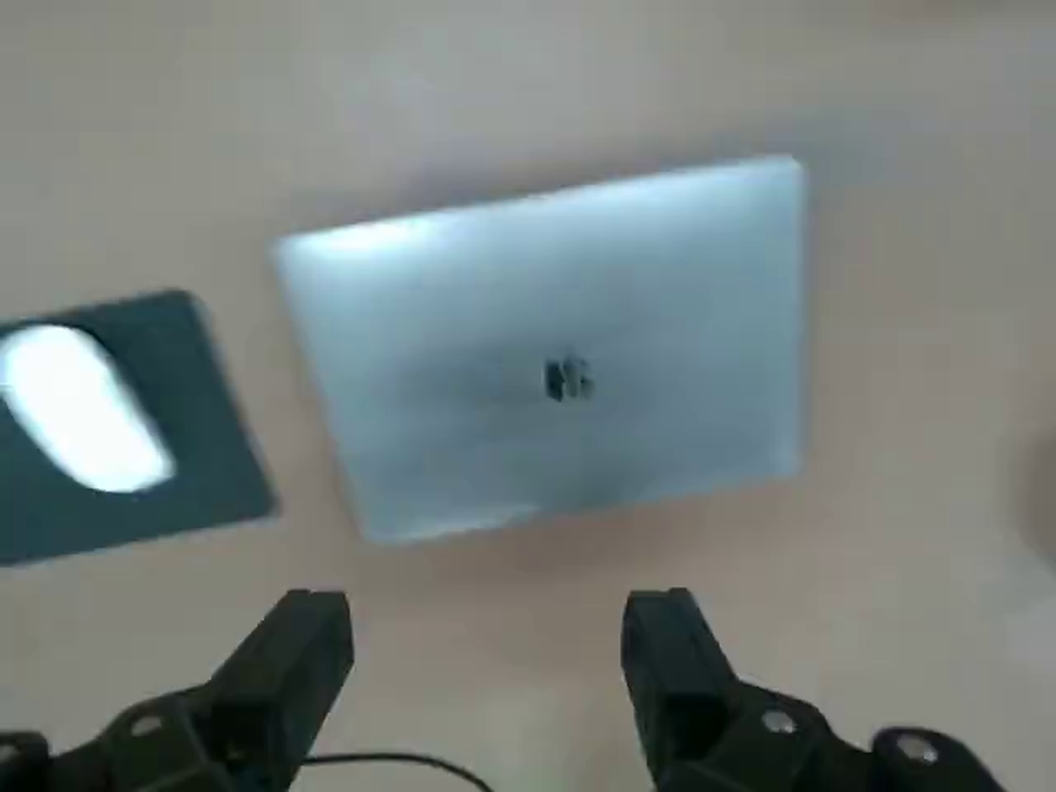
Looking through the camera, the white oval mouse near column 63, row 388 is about 37.5 cm away.
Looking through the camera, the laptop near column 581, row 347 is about 40.2 cm away.
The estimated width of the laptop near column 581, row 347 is 21.5 cm.
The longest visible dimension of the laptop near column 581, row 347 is 31.0 cm.
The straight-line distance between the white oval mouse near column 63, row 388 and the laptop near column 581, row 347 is 31.1 cm.
